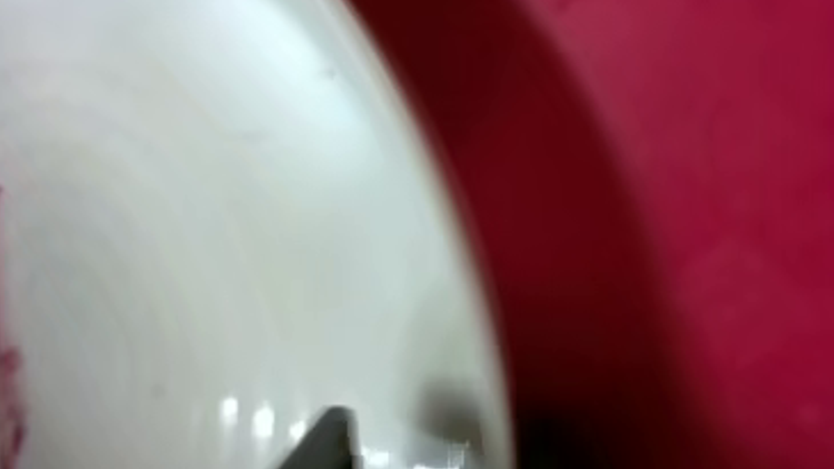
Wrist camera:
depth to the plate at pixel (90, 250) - 5.1 inches.
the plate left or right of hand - Left.
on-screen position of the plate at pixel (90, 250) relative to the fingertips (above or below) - Above.
